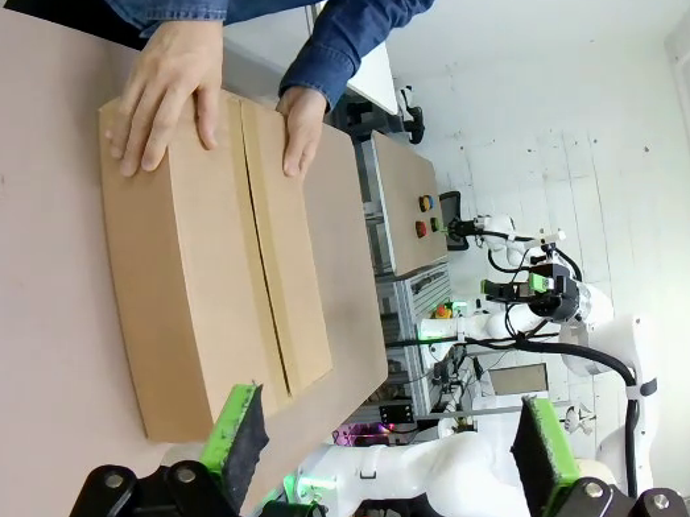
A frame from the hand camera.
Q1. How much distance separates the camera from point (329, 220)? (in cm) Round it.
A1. 95 centimetres

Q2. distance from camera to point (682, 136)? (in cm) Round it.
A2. 262 centimetres

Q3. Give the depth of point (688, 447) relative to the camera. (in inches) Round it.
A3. 107 inches

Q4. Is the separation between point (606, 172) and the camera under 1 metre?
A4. no

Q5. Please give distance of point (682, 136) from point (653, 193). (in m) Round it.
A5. 0.47 metres

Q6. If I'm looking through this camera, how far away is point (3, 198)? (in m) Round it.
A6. 0.34 metres

